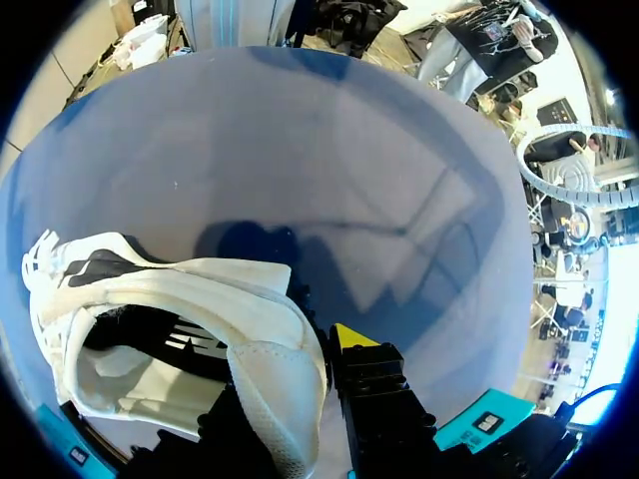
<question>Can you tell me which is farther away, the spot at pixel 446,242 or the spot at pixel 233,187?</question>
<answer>The spot at pixel 446,242</answer>
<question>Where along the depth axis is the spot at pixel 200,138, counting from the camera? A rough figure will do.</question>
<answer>Around 17 centimetres</answer>
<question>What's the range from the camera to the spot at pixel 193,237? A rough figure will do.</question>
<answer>Around 16 centimetres</answer>
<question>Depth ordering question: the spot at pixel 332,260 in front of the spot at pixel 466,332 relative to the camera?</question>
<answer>Yes</answer>
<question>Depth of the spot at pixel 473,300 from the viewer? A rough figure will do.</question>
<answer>Around 25 centimetres</answer>
